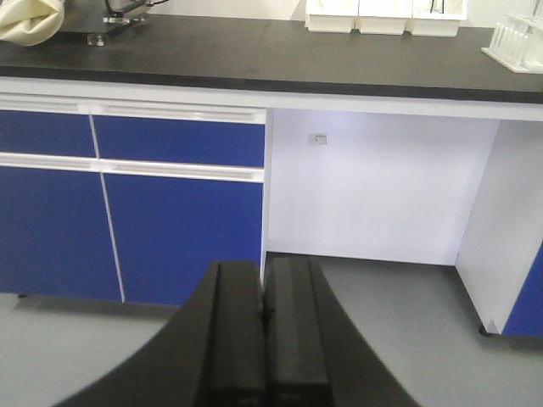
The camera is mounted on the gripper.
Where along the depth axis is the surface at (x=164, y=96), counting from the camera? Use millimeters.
877 mm
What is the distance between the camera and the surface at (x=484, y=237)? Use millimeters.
1252 mm
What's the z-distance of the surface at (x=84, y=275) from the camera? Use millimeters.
1155 mm
